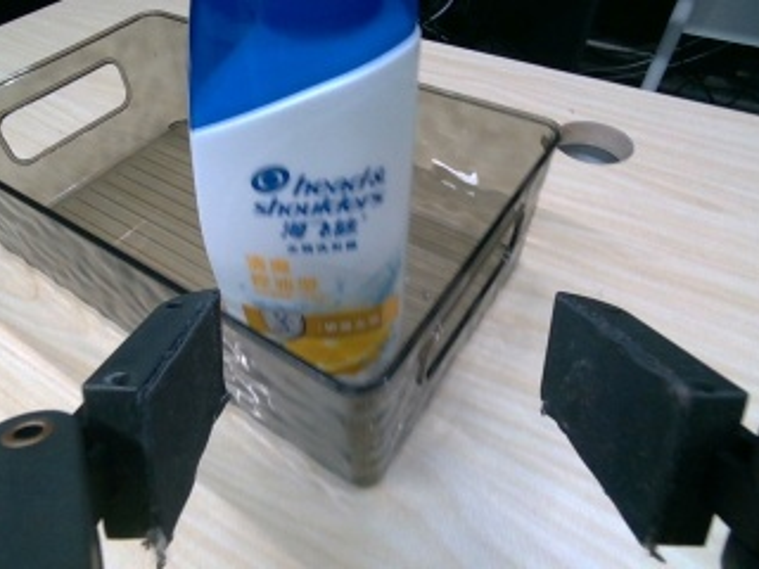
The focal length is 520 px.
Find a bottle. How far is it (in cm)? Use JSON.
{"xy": [304, 65], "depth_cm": 11.1}
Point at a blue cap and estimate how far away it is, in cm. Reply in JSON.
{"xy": [273, 46], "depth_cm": 11.0}
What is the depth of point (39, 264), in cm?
26.6
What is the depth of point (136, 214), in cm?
30.6
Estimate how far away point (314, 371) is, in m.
0.144
